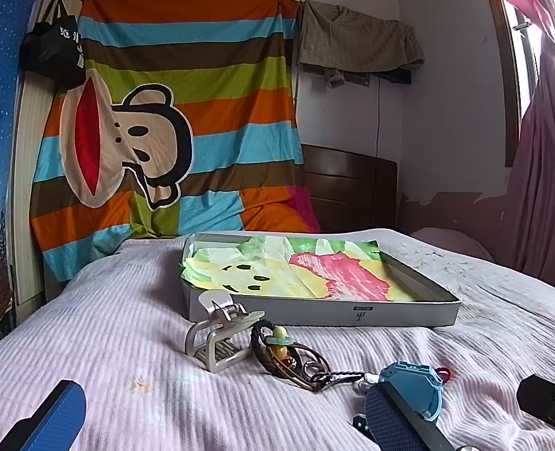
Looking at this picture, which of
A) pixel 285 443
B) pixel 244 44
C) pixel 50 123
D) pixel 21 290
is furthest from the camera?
pixel 244 44

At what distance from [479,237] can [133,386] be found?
151.5 centimetres

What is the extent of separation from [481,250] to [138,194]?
1.474 meters

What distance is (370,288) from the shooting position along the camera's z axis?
493 mm

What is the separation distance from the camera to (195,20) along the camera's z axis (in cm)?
161.5

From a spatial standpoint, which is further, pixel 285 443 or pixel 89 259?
pixel 89 259

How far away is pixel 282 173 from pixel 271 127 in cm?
25.0

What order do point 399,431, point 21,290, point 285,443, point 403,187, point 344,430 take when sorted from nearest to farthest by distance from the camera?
point 399,431 < point 285,443 < point 344,430 < point 21,290 < point 403,187

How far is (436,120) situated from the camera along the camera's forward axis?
1.691 m

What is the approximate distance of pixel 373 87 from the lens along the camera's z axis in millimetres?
1959

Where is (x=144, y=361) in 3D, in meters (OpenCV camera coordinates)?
(-0.091, 0.092, 0.203)

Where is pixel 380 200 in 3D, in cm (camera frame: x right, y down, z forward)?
(62.5, -16.5, 197.1)

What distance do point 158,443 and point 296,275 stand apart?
1.229 ft

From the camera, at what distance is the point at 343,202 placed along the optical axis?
1916mm

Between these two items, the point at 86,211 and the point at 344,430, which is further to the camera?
the point at 86,211

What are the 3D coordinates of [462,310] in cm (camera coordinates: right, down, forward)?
(27.3, 10.7, 42.0)

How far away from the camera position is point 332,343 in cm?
30.6

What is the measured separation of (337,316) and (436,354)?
0.117 metres

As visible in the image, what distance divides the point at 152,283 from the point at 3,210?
3.156ft

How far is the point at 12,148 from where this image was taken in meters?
0.971

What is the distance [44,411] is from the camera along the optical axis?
6.7 cm

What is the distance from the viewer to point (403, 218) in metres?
1.967

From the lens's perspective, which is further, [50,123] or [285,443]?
[50,123]
